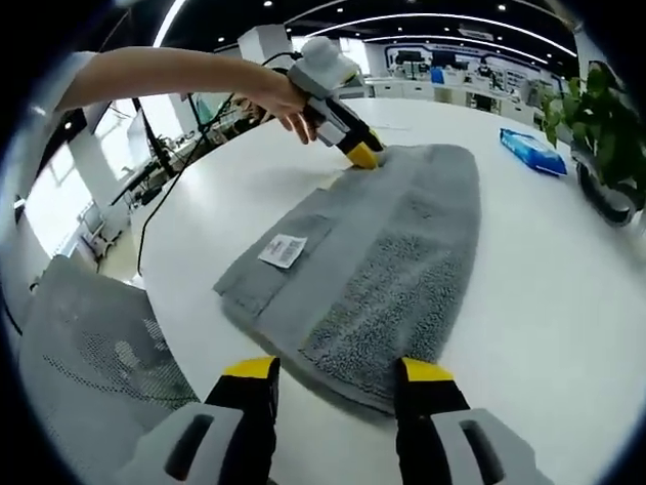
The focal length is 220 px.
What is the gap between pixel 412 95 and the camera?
201.0 cm

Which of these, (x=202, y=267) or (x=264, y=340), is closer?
(x=264, y=340)

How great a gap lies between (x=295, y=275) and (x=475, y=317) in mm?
140

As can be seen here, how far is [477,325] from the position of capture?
0.379 feet

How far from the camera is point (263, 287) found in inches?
6.45

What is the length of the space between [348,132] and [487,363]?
27.9 centimetres

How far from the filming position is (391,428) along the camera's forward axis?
3.39 inches

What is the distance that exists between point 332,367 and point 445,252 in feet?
0.37

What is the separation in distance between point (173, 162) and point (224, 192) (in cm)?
199.8

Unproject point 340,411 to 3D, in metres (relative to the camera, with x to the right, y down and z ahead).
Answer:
(0.009, 0.102, 0.101)

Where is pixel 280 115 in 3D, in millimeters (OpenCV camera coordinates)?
(-67, -193, 283)

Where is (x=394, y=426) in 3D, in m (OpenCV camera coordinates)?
(0.041, 0.106, 0.087)

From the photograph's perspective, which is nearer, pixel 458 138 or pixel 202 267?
pixel 202 267

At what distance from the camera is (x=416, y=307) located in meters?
0.12

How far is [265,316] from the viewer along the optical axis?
0.14 m

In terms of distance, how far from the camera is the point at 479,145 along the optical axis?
1.051 ft

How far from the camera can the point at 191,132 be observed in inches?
92.27

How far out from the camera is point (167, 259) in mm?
263

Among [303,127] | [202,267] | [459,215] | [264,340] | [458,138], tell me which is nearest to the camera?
[264,340]

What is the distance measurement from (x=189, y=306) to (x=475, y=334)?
0.847ft

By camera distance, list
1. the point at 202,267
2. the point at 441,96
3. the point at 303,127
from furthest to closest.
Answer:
1. the point at 441,96
2. the point at 303,127
3. the point at 202,267

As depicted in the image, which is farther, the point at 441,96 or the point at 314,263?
the point at 441,96

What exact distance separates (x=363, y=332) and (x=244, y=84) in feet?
0.96
